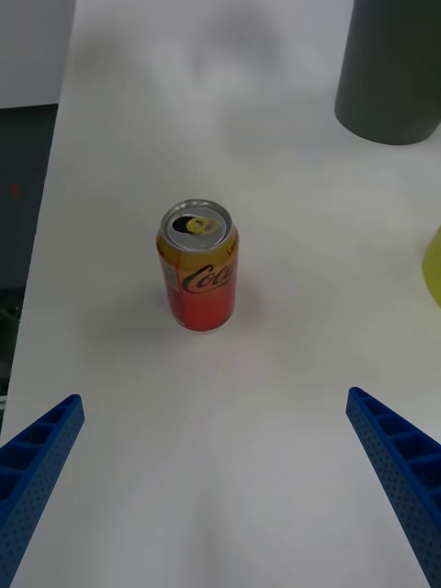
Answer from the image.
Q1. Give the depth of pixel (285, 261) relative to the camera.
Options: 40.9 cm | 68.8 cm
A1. 40.9 cm

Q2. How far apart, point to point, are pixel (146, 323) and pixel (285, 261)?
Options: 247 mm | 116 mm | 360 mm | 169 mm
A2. 169 mm

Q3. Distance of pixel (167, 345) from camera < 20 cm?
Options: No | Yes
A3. No

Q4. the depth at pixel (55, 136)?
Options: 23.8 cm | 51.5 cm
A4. 51.5 cm

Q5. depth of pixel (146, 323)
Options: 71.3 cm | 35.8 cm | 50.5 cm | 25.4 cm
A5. 35.8 cm

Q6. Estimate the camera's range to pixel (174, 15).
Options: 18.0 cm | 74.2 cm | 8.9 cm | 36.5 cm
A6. 74.2 cm

